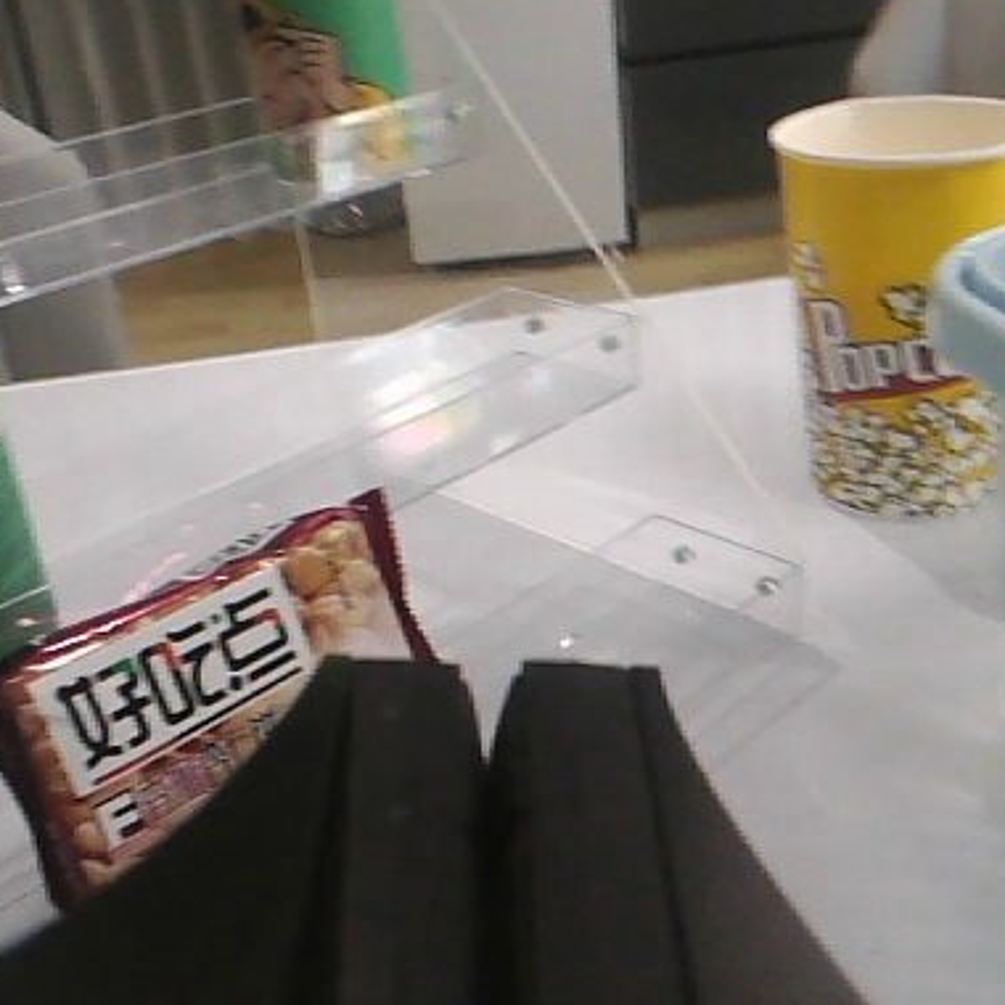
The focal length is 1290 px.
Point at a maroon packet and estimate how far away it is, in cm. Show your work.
Pixel: (122, 718)
Endpoints: (14, 795), (403, 585)
Span in the image = √((403 − 14)² + (795 − 585)²) = 442 px
True span ≈ 13.1 cm
Distance from the camera = focal length × true span ÷ span in the image = 1290 × 13.1 ÷ 442 = 38.2 cm
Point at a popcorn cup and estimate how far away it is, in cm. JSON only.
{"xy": [892, 175], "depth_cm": 53.8}
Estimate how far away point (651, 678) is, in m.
0.113
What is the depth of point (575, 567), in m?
0.618
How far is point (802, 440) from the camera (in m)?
0.717
